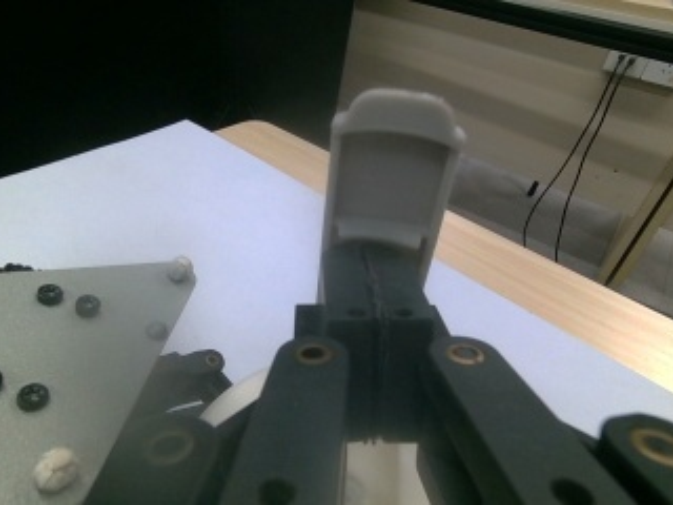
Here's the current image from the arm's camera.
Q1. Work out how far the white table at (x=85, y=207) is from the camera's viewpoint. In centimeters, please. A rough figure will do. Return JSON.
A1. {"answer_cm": 36}

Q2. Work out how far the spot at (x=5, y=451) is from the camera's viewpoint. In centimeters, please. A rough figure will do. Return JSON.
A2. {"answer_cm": 6}

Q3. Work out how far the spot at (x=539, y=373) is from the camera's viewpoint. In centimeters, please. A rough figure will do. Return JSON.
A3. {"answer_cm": 28}

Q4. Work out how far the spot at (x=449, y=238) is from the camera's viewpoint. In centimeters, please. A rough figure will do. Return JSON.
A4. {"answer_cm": 42}

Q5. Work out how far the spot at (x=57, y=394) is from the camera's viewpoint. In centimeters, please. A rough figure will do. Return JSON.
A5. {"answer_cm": 7}

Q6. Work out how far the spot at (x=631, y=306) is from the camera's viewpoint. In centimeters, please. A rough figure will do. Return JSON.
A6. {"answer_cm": 37}

